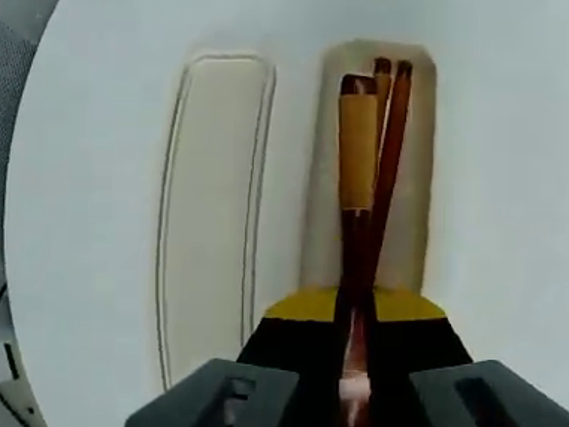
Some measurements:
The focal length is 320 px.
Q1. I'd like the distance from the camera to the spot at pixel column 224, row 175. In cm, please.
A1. Somewhere near 15.6 centimeters.

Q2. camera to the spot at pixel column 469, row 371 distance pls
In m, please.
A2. It's 0.057 meters away.

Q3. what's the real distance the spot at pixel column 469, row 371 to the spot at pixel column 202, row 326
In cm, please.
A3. It's about 13.4 centimeters.

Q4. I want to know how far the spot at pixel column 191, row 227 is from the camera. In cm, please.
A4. Approximately 16.0 centimeters.

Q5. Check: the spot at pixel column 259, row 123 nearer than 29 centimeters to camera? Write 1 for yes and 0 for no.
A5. 1

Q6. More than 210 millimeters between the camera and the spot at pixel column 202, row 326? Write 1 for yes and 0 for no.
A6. 0

